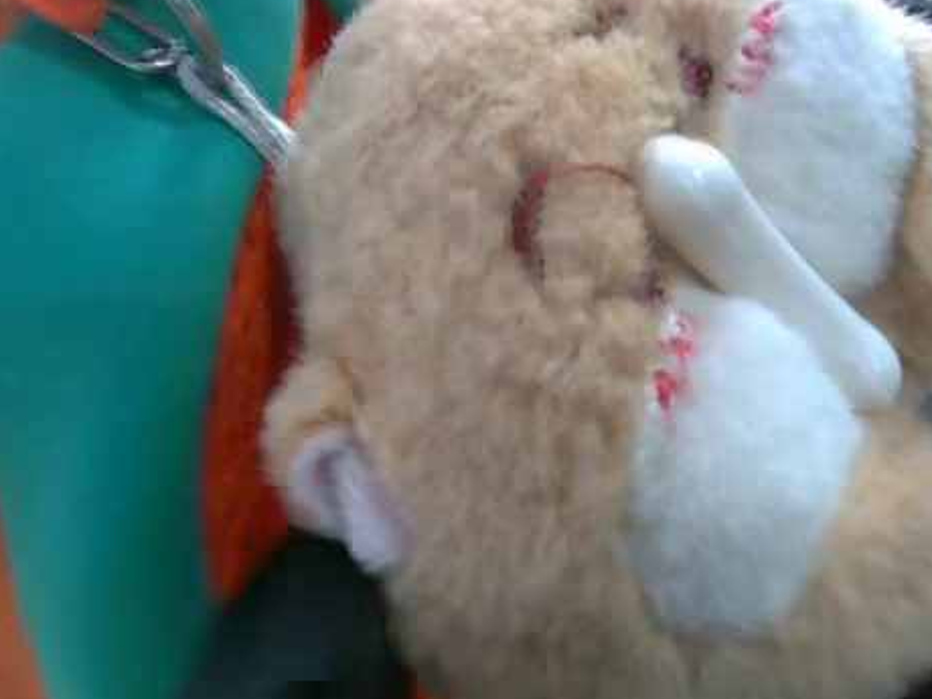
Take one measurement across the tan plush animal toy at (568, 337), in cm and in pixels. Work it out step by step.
Physical size ≈ 6.1 cm
Edges: (296, 296), (927, 393)
Apparent size = √((927 − 296)² + (393 − 296)²) = 638 px
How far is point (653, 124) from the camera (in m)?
0.07
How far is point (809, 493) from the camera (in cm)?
6.2
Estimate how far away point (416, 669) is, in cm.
6.7
